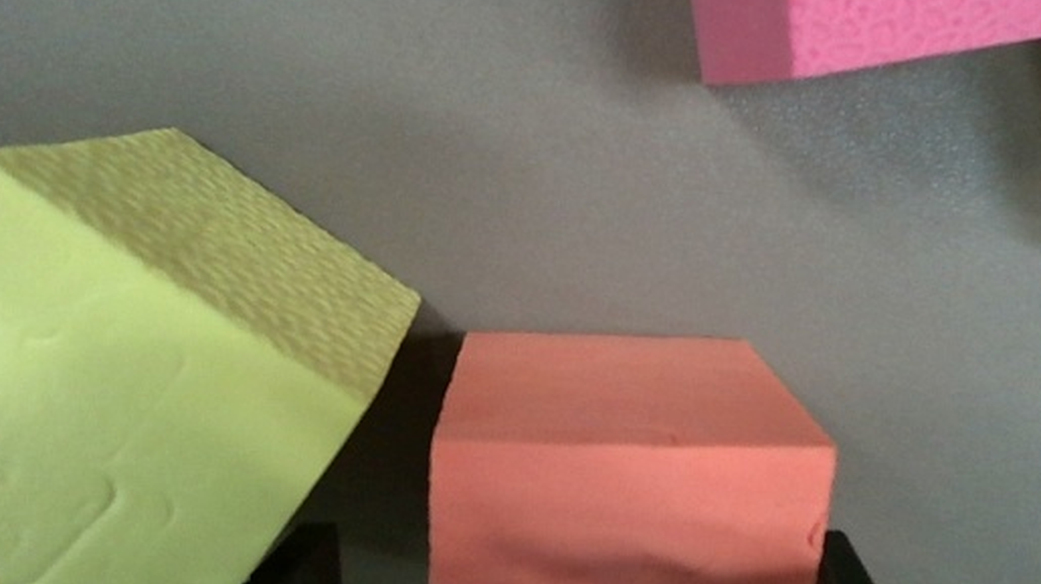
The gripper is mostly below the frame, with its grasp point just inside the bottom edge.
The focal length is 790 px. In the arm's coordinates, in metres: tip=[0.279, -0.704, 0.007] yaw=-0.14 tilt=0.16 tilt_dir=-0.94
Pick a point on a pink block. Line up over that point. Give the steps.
Pink block: at (629, 488)
Going straight down, the gripper lands at: (575, 569)
Offset right in the image ≈ 0.008 m
Offset up in the image ≈ 0.038 m
Image right, in the arm's axes = (cos(yaw), sin(yaw)) = (cos(-0.14), sin(-0.14)) = (0.990, -0.140)
Image up, in the arm's axes = (-sin(yaw), cos(yaw)) = (0.140, 0.990)
Move = offset right × image right + offset up × image up = 0.008 × (0.990, -0.140) + 0.038 × (0.140, 0.990) = (0.013, 0.036) m
Target = tip + move = (0.279, -0.704) + (0.013, 0.036) = (0.292, -0.668) m
Distance to move = √(0.013² + 0.036²) = 0.038 m
Lined up to begin with (within 0.02 m)? 0.038 ≥ 0.02, so no
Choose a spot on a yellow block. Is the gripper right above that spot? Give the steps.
Yellow block: at (184, 346)
Going straight down, the gripper lands at: (575, 569)
Offset right in the image ≈ -0.051 m
Offset up in the image ≈ 0.064 m
Image right, in the arm's axes = (cos(yaw), sin(yaw)) = (cos(-0.14), sin(-0.14)) = (0.990, -0.140)
Image up, in the arm's axes = (-sin(yaw), cos(yaw)) = (0.140, 0.990)
Move = offset right × image right + offset up × image up = -0.051 × (0.990, -0.140) + 0.064 × (0.140, 0.990) = (-0.042, 0.071) m
Target = tip + move = (0.279, -0.704) + (-0.042, 0.071) = (0.237, -0.633) m
Distance to move = √((-0.042)² + 0.071²) = 0.082 m
Lined up (within 0.02 m)? 0.082 ≥ 0.02, so no
